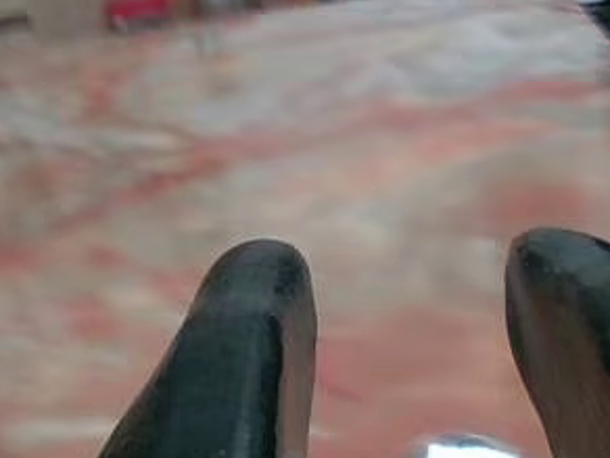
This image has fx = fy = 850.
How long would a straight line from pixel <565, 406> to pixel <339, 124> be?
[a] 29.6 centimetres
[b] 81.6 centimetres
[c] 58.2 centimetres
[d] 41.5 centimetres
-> d
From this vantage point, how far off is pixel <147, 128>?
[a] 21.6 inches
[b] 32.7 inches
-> a
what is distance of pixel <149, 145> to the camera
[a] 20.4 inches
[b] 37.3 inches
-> a
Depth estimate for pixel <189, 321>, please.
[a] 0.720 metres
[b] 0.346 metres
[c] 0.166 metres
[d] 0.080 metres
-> d
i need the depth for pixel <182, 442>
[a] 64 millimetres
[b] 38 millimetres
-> a
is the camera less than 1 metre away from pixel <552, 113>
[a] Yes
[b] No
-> a
